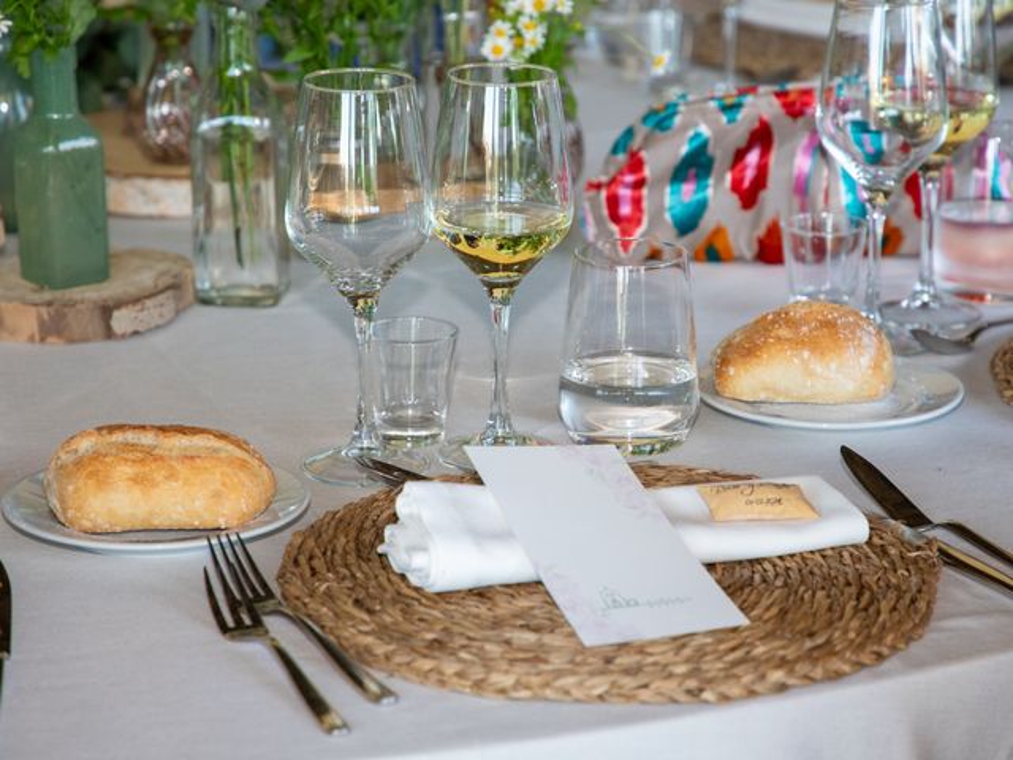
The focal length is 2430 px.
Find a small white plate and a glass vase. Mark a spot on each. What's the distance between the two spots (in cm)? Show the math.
Small white plate: pixel (852, 417), depth ~ 157.5 cm
Glass vase: pixel (59, 182), depth ~ 180.7 cm
Offset across the image ~ 58.2 cm
Depth offset = 180.7 - 157.5 = 23.2 cm
Straight-line distance = sqrt(offset across the image**2 + depth offset**2) = sqrt(58.2**2 + 23.2**2) = 62.7 cm
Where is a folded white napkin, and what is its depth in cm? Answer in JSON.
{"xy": [496, 558], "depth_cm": 126.4}
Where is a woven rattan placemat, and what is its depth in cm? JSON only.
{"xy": [554, 661], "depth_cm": 119.6}
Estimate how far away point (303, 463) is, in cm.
152.1
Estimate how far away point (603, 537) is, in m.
1.300
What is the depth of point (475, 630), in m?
1.222
